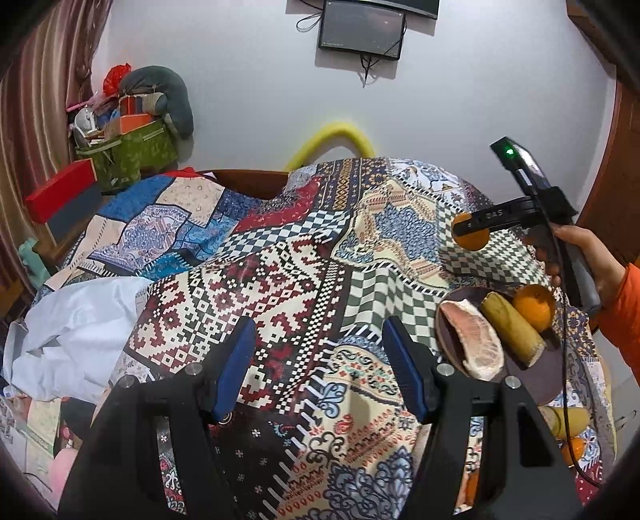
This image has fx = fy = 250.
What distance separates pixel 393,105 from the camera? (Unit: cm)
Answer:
Around 107.5 centimeters.
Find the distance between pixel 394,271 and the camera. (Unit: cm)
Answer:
27.9 centimeters from the camera.
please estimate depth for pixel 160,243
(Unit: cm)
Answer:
Roughly 54.9 centimeters from the viewpoint.
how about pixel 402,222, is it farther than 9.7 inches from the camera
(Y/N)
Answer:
Y
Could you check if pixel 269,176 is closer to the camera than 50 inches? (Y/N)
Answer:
Y
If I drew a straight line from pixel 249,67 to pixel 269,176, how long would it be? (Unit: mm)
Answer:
About 793 millimeters.
